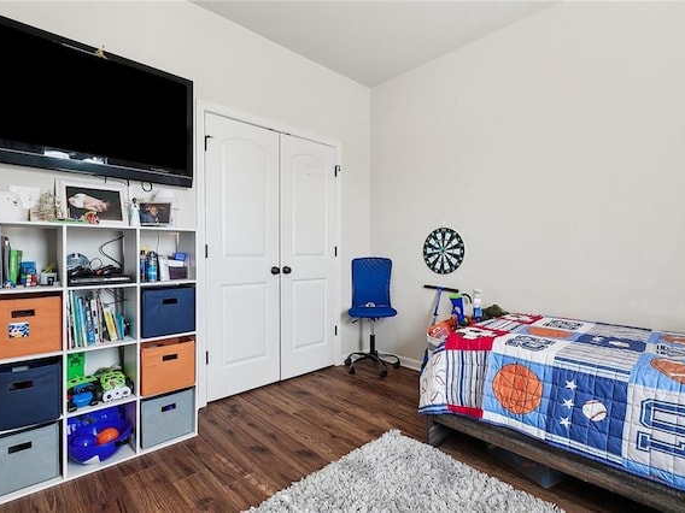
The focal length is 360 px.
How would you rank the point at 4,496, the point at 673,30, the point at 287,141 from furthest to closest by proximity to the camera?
the point at 287,141
the point at 673,30
the point at 4,496

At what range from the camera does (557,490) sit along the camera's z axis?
68.2 inches

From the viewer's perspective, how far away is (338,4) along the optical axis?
263 centimetres

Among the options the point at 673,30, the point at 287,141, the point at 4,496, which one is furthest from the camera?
the point at 287,141

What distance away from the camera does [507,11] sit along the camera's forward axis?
8.87 feet

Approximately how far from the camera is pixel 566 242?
259 cm

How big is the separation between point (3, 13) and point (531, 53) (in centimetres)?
333

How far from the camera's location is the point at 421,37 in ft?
9.99

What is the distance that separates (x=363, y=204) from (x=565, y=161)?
6.38 ft

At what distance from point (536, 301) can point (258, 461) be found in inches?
87.4

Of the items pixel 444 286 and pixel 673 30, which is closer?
pixel 673 30

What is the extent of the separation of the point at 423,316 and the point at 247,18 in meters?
2.93

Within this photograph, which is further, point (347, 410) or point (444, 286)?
point (444, 286)

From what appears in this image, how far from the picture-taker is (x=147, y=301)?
2.10 meters

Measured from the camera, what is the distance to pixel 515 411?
1764 mm

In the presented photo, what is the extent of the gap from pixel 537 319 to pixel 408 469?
1352mm

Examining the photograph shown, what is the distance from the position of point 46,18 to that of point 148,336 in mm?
1870

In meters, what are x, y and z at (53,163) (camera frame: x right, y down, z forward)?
(-1.58, -0.51, 2.02)

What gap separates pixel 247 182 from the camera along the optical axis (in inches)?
117

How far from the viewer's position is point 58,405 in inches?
71.0

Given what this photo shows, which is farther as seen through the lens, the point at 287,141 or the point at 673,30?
the point at 287,141

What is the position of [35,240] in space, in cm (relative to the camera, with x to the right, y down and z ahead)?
(-167, -9, 202)

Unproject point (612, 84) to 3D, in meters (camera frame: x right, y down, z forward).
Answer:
(1.78, -1.13, 2.37)
